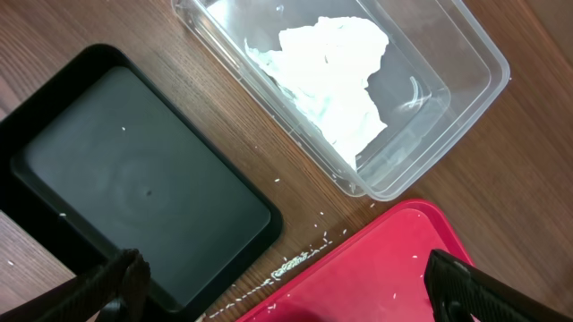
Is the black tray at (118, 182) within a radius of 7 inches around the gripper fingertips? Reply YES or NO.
NO
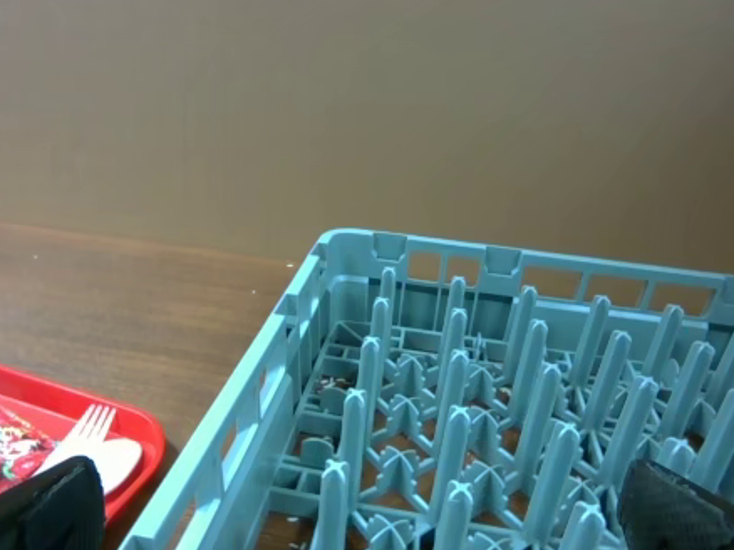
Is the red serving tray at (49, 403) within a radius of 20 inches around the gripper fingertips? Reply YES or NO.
YES
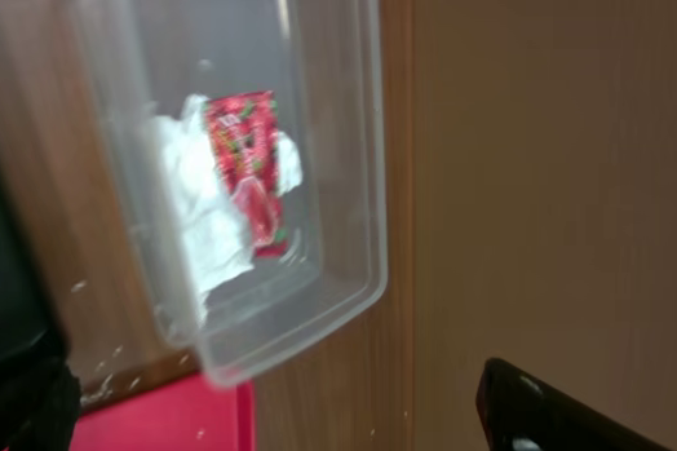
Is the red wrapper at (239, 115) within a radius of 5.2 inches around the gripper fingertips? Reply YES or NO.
NO
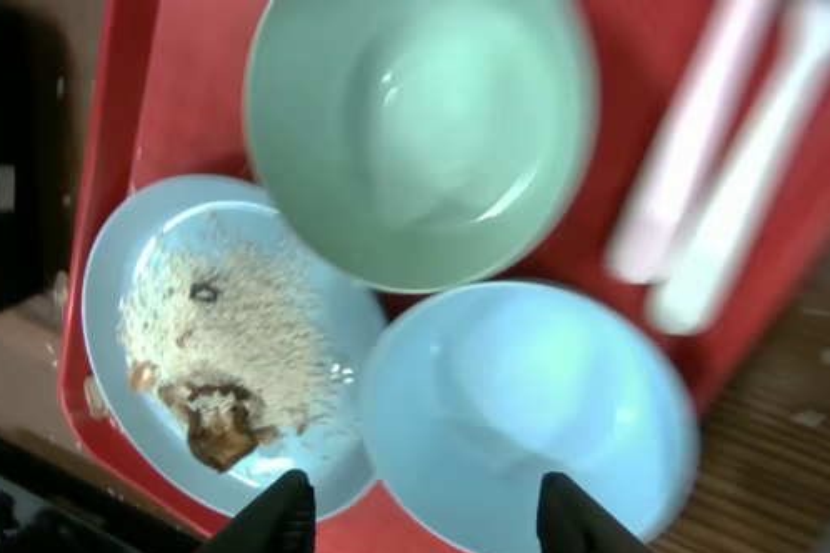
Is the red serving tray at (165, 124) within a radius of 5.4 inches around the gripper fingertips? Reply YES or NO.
NO
